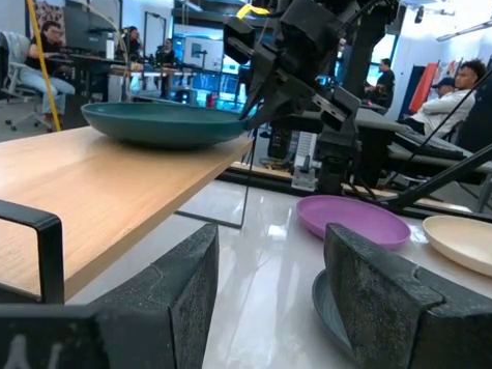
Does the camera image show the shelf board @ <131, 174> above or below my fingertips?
above
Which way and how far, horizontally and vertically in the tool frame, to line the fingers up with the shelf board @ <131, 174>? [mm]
106 millimetres to the left, then 34 millimetres down
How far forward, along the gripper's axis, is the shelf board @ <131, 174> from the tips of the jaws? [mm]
177 millimetres
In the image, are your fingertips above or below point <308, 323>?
above
